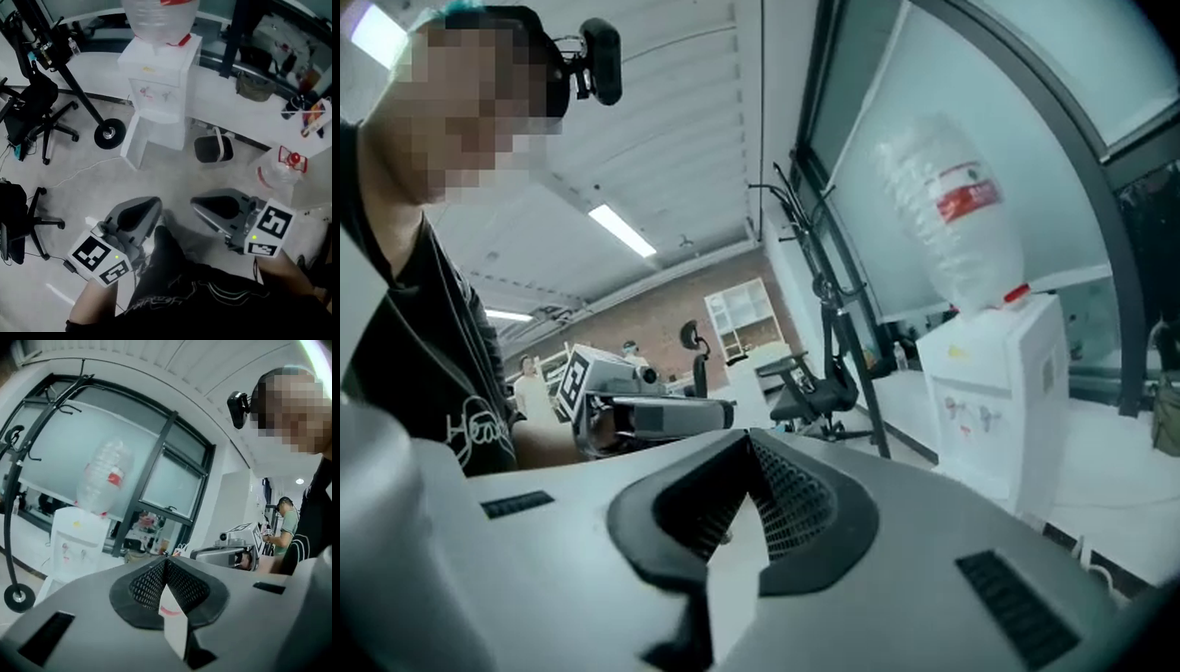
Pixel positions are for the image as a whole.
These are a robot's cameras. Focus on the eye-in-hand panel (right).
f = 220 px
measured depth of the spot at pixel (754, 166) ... 2.13 meters
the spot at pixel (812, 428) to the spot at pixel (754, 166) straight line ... 2.77 meters
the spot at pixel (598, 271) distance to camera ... 2.87 meters
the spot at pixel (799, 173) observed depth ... 1.98 meters
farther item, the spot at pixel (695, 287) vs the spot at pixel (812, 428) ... the spot at pixel (695, 287)
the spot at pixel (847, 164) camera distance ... 1.36 meters
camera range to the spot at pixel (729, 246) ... 3.77 meters
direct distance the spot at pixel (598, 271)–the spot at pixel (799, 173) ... 3.19 meters
